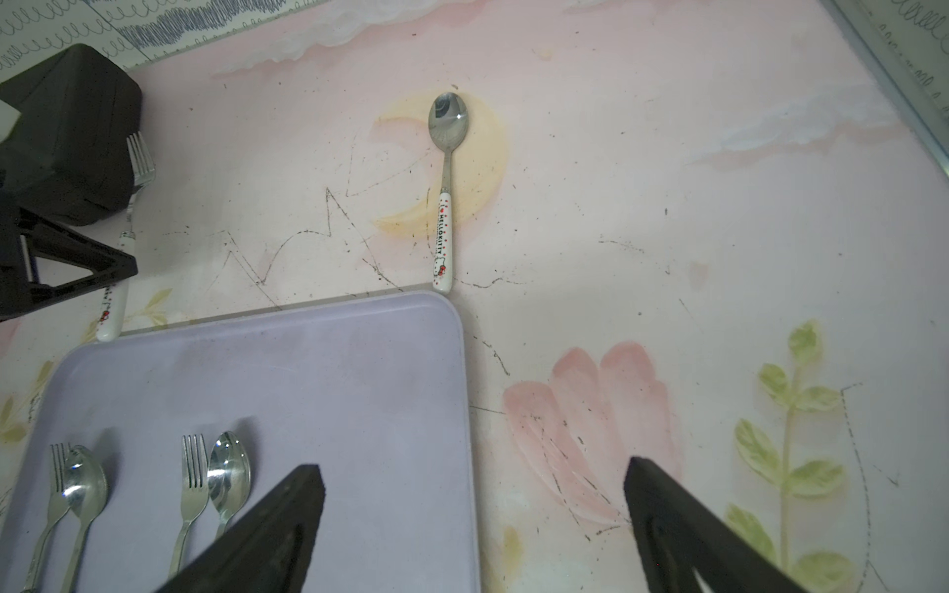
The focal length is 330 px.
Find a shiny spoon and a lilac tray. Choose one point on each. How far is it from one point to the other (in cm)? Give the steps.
Shiny spoon: at (450, 112), depth ≈ 28.8 cm
Lilac tray: at (334, 386), depth ≈ 25.2 cm
Gap across the image ≈ 22.8 cm
Depth gap = 28.8 - 25.2 = 3.6 cm
Distance = √(gap across the image² + depth gap²) = √(22.8² + 3.6²) = 23.1 cm
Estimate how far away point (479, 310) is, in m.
0.25
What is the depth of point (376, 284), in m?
0.28
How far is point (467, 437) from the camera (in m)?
0.22
